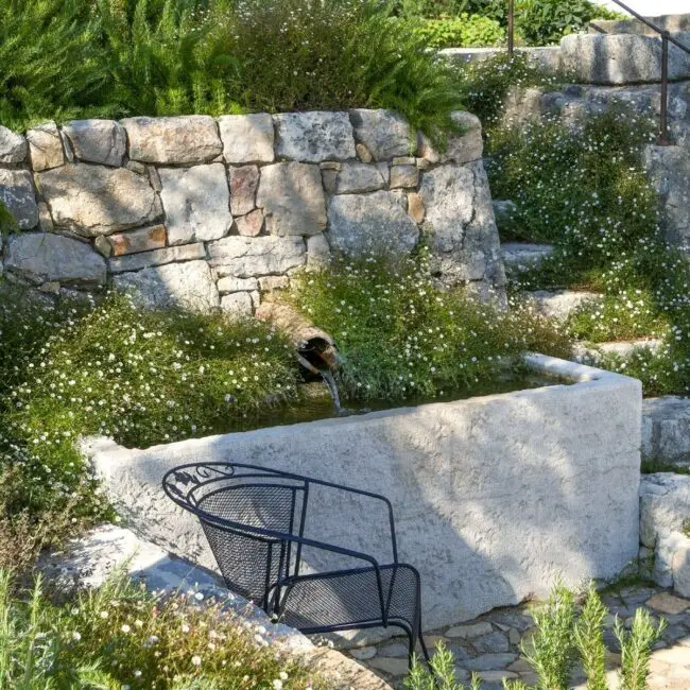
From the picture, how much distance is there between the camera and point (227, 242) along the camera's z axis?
230 inches

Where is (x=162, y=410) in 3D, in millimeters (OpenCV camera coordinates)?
(-777, 279, 4770)

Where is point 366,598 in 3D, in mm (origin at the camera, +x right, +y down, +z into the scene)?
(77, 900, 3973)

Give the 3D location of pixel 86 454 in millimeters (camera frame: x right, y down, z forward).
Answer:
(-1024, 435, 4426)

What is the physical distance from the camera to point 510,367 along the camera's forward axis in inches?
224

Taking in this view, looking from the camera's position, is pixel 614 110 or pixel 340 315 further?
pixel 614 110

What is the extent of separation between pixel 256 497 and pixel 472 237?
9.22 feet

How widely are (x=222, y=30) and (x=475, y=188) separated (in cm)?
171

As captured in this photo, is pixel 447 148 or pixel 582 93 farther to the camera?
pixel 582 93

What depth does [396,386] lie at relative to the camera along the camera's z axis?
5.35 meters

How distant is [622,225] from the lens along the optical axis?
7.48 metres

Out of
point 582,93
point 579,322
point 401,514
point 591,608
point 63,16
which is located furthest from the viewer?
point 582,93

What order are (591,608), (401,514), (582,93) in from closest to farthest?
(591,608) → (401,514) → (582,93)

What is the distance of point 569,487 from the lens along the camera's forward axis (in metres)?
5.23

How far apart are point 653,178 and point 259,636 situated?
545 cm

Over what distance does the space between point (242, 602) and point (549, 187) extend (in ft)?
16.2

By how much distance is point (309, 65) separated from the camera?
20.1ft

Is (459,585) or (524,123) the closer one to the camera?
(459,585)

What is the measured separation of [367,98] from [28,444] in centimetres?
288

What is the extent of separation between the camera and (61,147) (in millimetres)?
5328

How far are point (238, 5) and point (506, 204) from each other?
2461 millimetres

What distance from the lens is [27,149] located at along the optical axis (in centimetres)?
527

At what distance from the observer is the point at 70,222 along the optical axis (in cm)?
541
